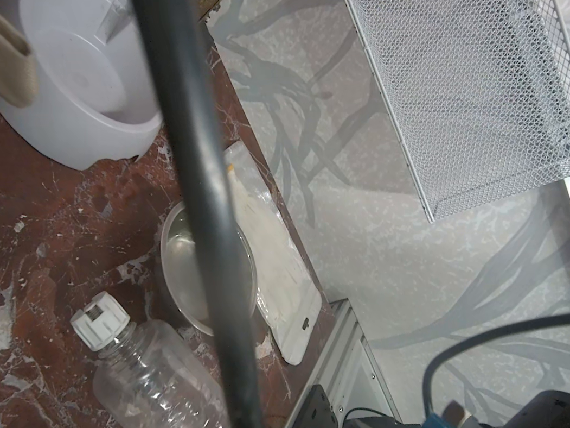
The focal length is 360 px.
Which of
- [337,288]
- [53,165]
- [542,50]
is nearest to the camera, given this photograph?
[53,165]

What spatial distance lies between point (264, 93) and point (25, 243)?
0.49 m

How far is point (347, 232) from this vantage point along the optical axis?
0.67 m

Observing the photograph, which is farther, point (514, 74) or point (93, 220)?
point (514, 74)

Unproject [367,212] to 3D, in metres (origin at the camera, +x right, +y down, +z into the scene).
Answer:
(0.141, 0.001, 0.651)

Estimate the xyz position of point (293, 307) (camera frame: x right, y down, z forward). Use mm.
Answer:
(10, 129, 527)

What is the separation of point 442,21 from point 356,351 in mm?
498

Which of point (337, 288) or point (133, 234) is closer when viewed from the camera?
point (133, 234)

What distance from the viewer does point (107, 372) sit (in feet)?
0.79

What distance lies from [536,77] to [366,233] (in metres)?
0.30

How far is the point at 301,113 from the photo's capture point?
2.140 ft

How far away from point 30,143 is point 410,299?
0.60 metres

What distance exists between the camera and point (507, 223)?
0.58m

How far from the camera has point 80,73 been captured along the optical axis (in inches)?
13.33

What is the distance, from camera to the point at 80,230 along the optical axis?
11.58 inches

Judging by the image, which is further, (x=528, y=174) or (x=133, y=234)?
(x=528, y=174)

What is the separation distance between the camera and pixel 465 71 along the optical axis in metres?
0.53

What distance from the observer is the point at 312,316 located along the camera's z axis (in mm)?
566

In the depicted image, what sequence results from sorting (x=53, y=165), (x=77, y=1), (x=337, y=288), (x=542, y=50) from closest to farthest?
(x=53, y=165) < (x=77, y=1) < (x=542, y=50) < (x=337, y=288)

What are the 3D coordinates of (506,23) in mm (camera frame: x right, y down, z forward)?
(272, -219, 497)

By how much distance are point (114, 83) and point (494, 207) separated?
0.54m

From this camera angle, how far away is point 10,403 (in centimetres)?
21.3

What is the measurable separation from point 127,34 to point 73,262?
22.1 cm
